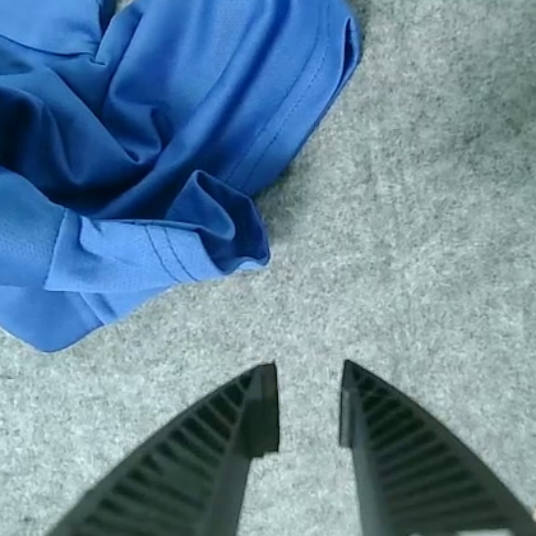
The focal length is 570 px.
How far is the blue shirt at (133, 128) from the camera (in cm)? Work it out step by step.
Real size ≈ 13.9 cm
Edges: (133, 1), (133, 309)
Size in pixels = 309 − 1 = 308 px
Depth = focal length × real size ÷ size in pixels = 570 × 13.9 ÷ 308 = 25.7 cm
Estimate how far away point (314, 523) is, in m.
0.27
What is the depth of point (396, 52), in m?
0.23
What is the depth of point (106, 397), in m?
0.30
